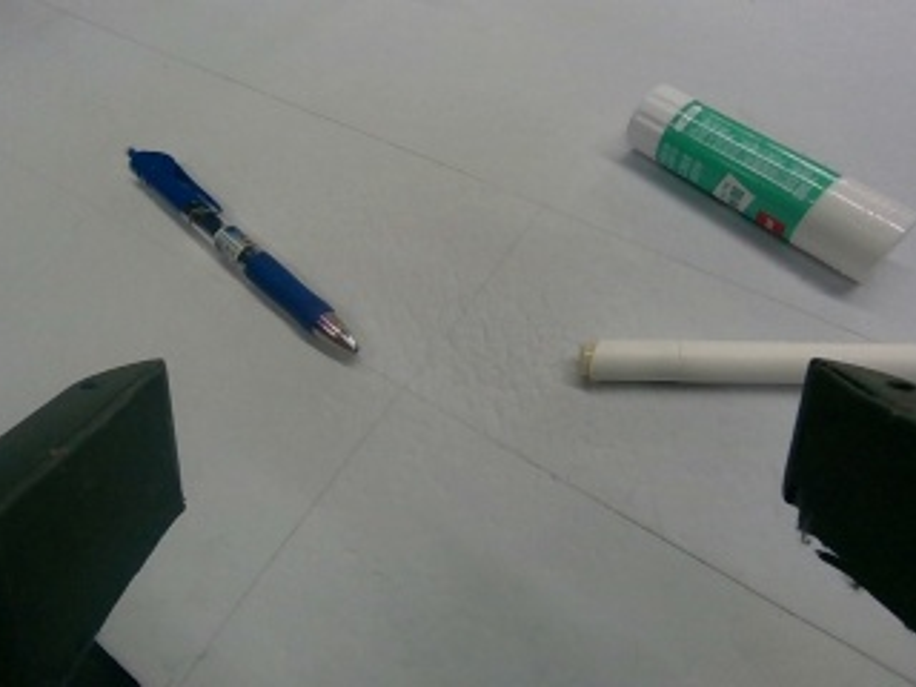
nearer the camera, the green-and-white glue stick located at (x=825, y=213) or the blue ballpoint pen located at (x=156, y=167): The green-and-white glue stick
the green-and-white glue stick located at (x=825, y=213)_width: 25mm
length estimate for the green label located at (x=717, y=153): 54mm
